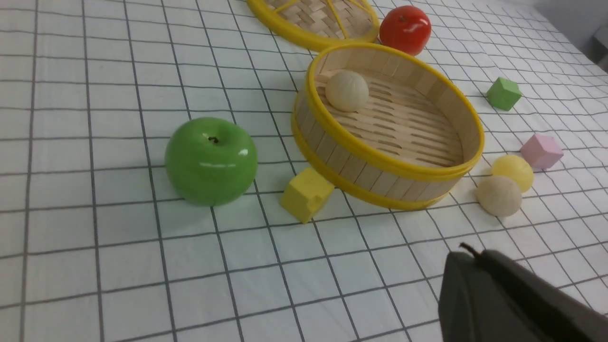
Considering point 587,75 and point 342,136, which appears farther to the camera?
point 587,75

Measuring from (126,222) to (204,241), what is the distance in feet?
0.213

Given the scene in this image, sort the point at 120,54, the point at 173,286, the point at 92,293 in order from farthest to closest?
the point at 120,54, the point at 173,286, the point at 92,293

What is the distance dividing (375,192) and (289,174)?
0.091 metres

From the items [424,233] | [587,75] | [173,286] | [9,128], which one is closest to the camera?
[173,286]

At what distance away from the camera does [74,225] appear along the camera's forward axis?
34.1cm

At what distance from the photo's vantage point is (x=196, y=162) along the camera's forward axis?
343mm

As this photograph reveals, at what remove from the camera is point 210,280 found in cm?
34.8

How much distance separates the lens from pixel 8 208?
13.11 inches

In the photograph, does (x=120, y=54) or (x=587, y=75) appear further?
(x=587, y=75)

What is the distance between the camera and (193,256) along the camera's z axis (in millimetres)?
356

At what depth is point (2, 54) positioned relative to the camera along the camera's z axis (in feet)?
1.412

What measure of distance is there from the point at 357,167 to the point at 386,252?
89 millimetres

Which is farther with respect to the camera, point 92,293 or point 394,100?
point 394,100

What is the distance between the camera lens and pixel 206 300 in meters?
0.336

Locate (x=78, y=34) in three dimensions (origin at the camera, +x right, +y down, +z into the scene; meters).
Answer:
(-0.256, -0.159, 0.483)

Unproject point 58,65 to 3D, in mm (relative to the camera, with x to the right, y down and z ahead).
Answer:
(-256, -115, 444)

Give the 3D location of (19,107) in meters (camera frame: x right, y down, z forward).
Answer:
(-0.264, -0.063, 0.396)

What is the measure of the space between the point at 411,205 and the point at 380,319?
0.137 meters

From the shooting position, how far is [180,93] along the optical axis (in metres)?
0.475

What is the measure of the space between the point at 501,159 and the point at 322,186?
0.270 m

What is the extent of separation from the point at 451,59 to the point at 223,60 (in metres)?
0.406

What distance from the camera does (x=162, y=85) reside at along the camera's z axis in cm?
47.5
